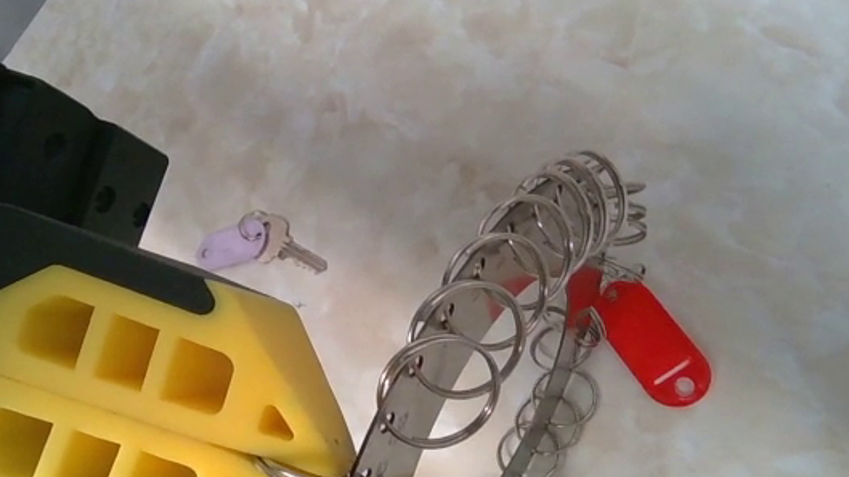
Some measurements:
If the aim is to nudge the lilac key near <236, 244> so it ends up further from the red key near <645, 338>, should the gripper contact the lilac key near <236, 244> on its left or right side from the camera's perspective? right
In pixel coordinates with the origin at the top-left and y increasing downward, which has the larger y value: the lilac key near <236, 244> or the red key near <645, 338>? the red key
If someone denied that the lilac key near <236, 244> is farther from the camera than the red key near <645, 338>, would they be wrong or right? wrong
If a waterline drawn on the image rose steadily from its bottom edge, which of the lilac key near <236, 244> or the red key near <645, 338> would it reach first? the red key
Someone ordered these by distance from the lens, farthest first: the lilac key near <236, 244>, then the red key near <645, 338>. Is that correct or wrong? correct
